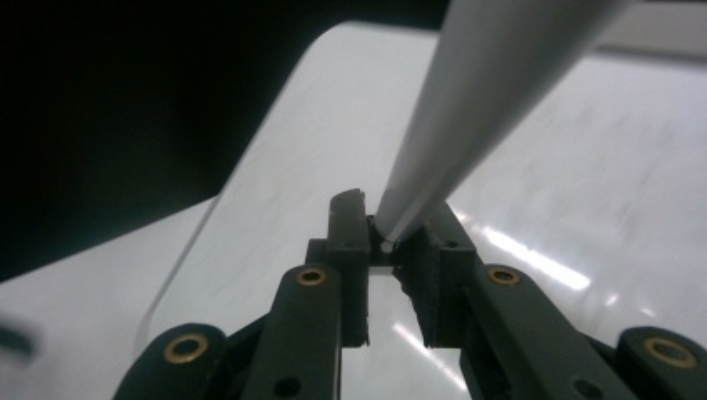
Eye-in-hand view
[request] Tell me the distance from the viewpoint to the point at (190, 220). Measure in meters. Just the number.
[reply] 0.453
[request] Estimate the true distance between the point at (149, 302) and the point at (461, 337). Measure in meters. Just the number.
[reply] 0.361
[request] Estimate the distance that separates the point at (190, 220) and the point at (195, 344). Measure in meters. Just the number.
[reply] 0.431
